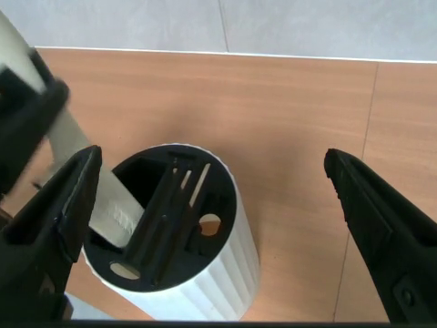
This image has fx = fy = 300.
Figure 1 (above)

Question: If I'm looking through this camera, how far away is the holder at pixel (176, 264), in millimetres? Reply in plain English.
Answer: Around 237 millimeters.

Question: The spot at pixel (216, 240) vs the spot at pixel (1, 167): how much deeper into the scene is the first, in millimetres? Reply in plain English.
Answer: Around 93 millimeters deeper.

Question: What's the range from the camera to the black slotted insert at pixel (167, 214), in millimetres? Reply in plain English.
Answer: Roughly 262 millimeters.

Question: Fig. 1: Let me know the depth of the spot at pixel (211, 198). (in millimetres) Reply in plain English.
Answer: The spot at pixel (211, 198) sits about 266 millimeters away.

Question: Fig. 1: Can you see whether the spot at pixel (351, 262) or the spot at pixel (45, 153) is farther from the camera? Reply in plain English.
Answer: It's the spot at pixel (45, 153).

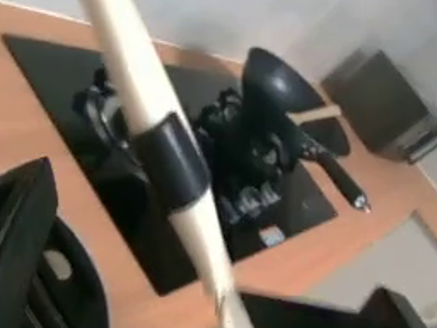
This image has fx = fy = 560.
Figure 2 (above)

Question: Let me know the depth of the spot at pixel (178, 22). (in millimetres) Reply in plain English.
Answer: The depth is 1107 millimeters.

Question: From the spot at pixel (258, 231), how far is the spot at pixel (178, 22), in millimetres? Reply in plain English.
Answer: Close to 453 millimeters.

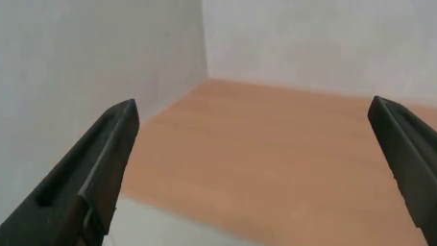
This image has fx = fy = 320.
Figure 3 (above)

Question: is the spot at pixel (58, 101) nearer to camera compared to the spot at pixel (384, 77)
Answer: yes

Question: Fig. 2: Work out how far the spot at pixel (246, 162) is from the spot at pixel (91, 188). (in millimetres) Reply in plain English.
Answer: I get 371 millimeters.

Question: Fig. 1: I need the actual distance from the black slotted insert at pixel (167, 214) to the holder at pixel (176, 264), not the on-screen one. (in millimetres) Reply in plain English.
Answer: ~46 millimeters

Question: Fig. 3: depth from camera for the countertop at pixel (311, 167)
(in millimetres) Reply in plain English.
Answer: Depth: 591 millimeters.

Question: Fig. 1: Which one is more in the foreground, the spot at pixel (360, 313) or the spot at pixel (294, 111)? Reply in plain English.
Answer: The spot at pixel (360, 313), it seems.

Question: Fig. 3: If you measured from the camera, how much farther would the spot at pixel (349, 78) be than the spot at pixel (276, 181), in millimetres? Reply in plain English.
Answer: The spot at pixel (349, 78) sits 291 millimeters further back.

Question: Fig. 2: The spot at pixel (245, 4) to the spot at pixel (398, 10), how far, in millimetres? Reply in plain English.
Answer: My estimate is 777 millimeters.

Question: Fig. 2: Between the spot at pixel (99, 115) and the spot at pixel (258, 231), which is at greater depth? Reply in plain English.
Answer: The spot at pixel (258, 231) is further.

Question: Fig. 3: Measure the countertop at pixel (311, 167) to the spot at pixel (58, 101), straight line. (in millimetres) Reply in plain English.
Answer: They're about 521 millimeters apart.

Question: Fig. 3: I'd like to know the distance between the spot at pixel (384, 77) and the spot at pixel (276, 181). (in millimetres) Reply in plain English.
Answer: That's roughly 477 millimeters.

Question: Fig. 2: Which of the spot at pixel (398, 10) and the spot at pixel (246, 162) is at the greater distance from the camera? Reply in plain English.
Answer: The spot at pixel (398, 10), it's more distant.

